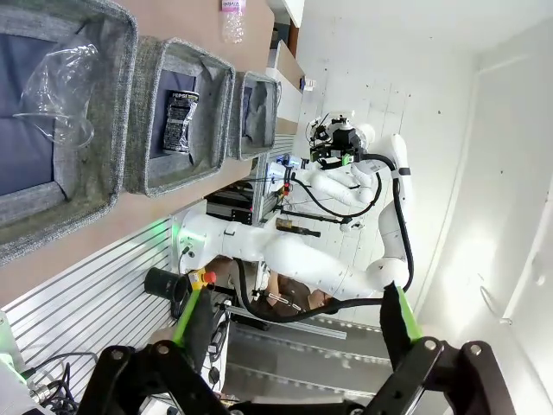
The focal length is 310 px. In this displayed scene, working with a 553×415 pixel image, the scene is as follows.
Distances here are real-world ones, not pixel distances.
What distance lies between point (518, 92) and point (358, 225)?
1.947 metres

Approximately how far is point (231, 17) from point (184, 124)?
0.993 feet

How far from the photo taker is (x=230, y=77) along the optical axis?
0.589 meters

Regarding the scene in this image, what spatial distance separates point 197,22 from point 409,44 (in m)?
3.679

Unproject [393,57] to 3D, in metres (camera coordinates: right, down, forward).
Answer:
(1.406, -1.902, 3.346)

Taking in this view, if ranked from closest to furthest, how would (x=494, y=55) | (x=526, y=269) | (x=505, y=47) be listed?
(x=526, y=269) → (x=505, y=47) → (x=494, y=55)

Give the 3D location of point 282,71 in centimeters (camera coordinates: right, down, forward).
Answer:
(2.1, -97.5, 201.7)

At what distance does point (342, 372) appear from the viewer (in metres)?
3.093

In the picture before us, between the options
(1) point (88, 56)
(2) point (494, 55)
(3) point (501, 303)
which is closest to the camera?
(1) point (88, 56)

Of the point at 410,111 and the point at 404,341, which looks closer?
the point at 404,341

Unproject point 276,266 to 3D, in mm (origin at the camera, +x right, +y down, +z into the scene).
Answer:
(-9, 159, 908)

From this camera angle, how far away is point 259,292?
2304mm

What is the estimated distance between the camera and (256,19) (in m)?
0.819

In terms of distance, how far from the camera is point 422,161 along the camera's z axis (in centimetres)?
351.7

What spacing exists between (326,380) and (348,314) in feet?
4.126

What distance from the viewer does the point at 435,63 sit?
3.237 metres

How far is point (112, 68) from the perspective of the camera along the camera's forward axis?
0.281 metres

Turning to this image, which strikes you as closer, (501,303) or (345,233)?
(501,303)

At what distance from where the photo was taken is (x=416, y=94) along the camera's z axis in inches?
133.21

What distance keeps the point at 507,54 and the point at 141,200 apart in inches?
136.98

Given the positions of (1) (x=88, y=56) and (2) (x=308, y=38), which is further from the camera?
(2) (x=308, y=38)

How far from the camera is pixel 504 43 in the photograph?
235.5cm

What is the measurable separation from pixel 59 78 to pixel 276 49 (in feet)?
5.960
